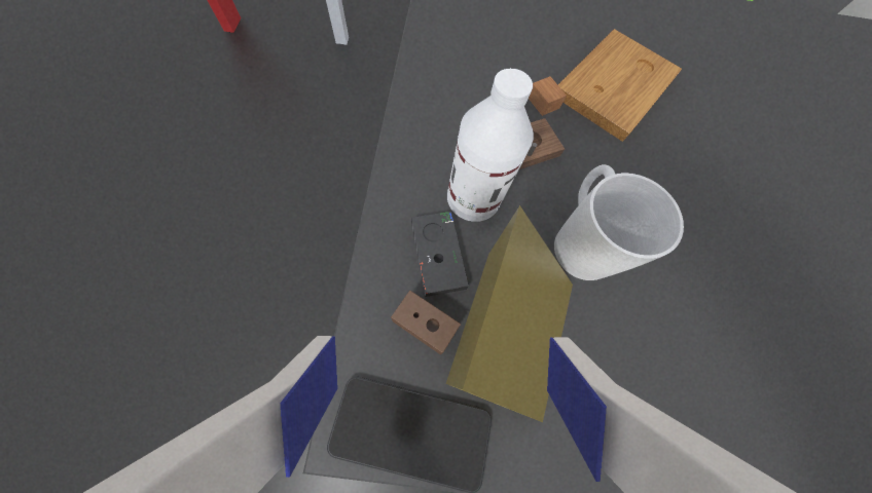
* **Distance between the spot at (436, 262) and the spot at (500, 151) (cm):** 15.1
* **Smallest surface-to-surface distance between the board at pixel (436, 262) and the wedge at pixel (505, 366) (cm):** 1.1
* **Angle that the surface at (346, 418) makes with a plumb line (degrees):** 90
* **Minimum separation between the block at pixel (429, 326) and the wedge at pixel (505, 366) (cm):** 0.8
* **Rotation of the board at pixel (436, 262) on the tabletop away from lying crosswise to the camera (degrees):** 79
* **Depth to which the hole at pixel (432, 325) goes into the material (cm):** 1.3
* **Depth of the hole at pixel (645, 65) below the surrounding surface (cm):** 0.4
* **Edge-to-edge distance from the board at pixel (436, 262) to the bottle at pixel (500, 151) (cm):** 0.9
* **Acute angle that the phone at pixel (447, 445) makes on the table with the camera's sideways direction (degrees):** 13
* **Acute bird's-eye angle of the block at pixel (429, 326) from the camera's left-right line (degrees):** 33
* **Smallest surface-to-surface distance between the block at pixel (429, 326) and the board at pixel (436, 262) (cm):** 0.9
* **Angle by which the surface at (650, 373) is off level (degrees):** 0
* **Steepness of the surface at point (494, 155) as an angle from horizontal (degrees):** 60
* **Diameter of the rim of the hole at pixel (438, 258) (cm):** 1.1
